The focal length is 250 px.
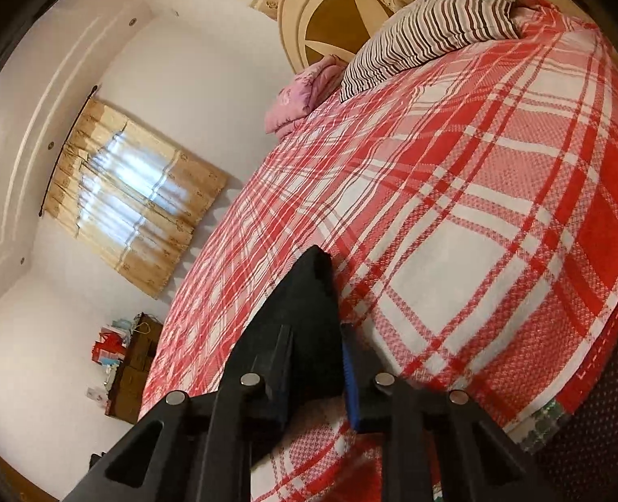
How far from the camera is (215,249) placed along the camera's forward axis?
3.185 ft

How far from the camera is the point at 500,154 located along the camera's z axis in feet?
0.297

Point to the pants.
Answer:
[307, 303]

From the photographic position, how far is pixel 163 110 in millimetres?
1724

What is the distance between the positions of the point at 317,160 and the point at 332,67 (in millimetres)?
802

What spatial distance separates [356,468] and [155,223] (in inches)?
96.46

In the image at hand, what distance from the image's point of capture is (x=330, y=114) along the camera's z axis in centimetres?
66.2

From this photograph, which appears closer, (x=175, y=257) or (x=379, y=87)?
(x=379, y=87)

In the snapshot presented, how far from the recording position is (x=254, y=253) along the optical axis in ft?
1.573

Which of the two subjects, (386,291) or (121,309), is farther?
(121,309)

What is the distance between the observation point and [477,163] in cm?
10.2

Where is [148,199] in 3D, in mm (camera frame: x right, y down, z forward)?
(-1489, -503, 1921)

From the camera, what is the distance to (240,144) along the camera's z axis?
2.043m

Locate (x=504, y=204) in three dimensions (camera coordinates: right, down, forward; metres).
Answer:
(0.082, -0.021, 0.079)

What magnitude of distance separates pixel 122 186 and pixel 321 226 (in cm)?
243.1

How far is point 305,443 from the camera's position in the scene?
0.302 ft

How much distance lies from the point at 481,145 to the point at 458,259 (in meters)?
0.074

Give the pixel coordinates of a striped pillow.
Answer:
(424, 37)

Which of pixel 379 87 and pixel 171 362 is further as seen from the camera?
pixel 171 362
